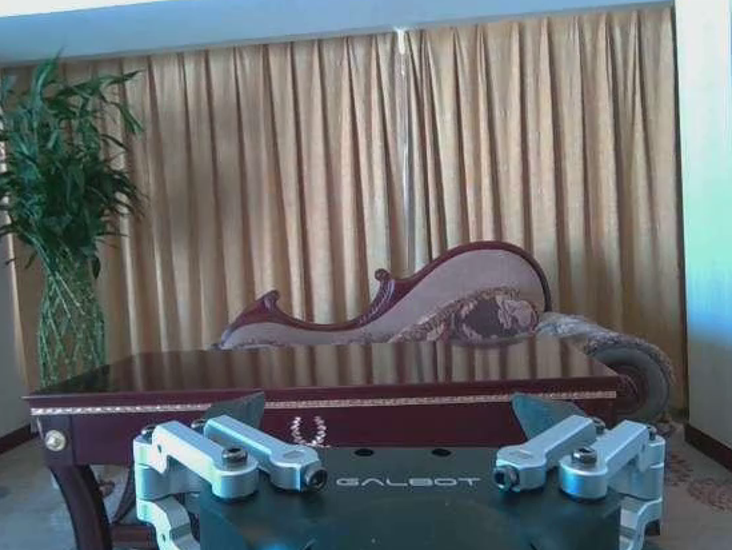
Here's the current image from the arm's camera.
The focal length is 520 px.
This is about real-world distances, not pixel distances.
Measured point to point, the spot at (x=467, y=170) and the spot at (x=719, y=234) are 134.5 cm apart.
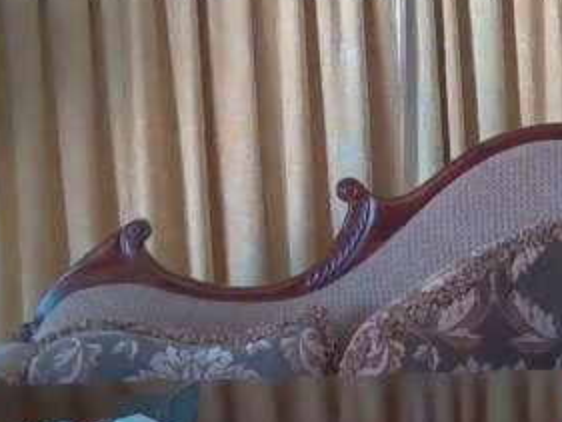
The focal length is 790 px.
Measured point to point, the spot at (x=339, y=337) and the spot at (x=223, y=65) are 108.0 cm apart.
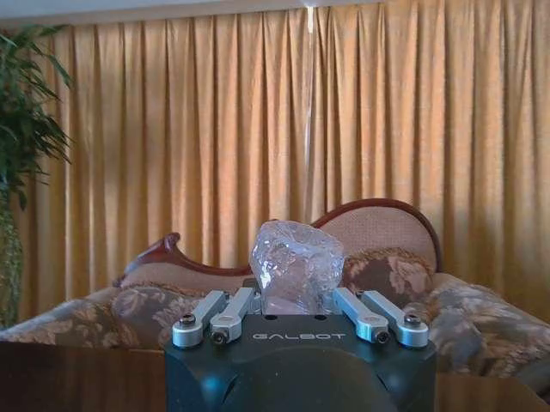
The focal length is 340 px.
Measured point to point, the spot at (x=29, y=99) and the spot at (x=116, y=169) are 67.5 cm apart.
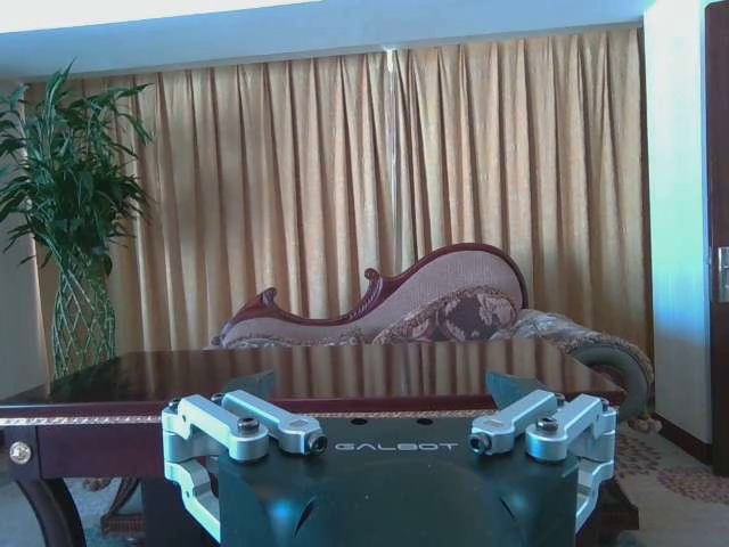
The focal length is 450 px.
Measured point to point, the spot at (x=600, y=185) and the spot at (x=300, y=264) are 201.9 cm apart.
